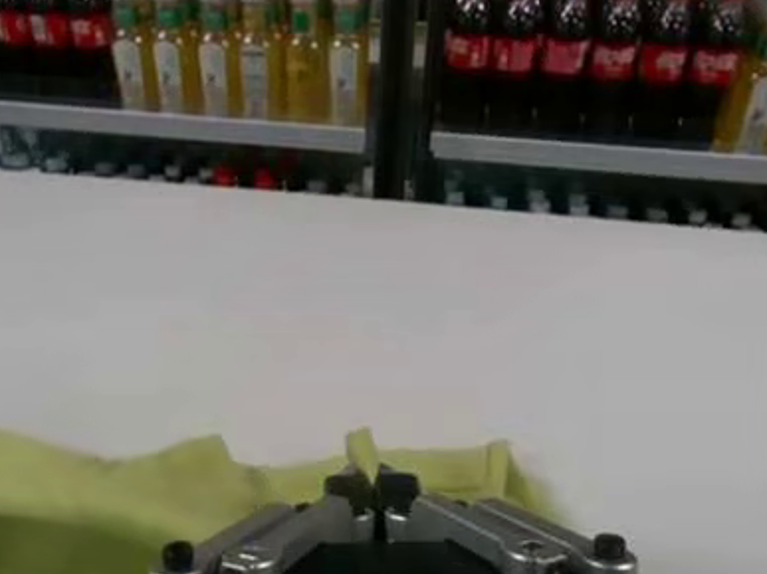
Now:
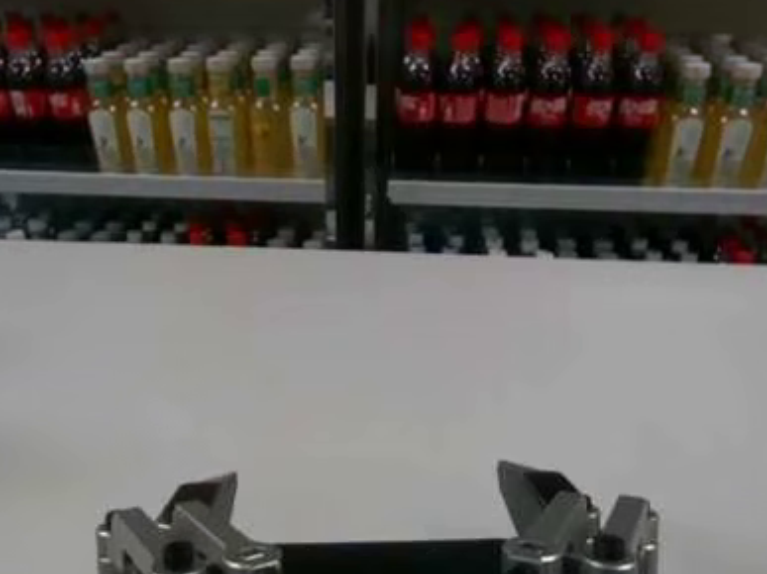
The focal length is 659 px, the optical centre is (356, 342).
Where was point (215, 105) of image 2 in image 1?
[248, 41]
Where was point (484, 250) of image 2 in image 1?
[530, 211]
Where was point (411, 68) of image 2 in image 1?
[465, 7]
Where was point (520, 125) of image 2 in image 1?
[581, 77]
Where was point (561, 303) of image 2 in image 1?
[641, 273]
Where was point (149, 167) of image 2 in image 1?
[175, 105]
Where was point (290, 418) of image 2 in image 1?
[331, 390]
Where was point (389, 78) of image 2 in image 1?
[440, 17]
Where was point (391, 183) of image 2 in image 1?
[434, 135]
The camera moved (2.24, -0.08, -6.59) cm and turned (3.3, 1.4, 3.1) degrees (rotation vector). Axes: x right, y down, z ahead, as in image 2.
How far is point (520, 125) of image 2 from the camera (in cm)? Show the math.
Same point in image 1: (581, 77)
Lens distortion: small
With the camera's turn undone = (581, 77) rotated by (-3.3, -1.4, -3.1) degrees = (545, 111)
Disparity in x = 545 − 520 = 25 px
Pixels from centre = 545 − 356 = 189 px
Depth = (focal length × move right − pixels from centre × move ahead) ÷ disparity = (659 × 2.24 − 189 × (-6.59)) ÷ 25 = (1476.16 − (-1245.51)) ÷ 25 = 2721.67 ÷ 25 = 108.9 cm
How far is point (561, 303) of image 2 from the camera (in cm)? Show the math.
Same point in image 1: (641, 273)
Lens distortion: small
With the camera's turn undone = (641, 273) rotated by (-3.3, -1.4, -3.1) degrees = (618, 297)
Disparity in x = 618 − 561 = 57 px
Pixels from centre = 618 − 356 = 262 px
Depth = (focal length × move right − pixels from centre × move ahead) ÷ disparity = (659 × 2.24 − 262 × (-6.59)) ÷ 57 = (1476.16 − (-1726.58)) ÷ 57 = 3202.74 ÷ 57 = 56.2 cm
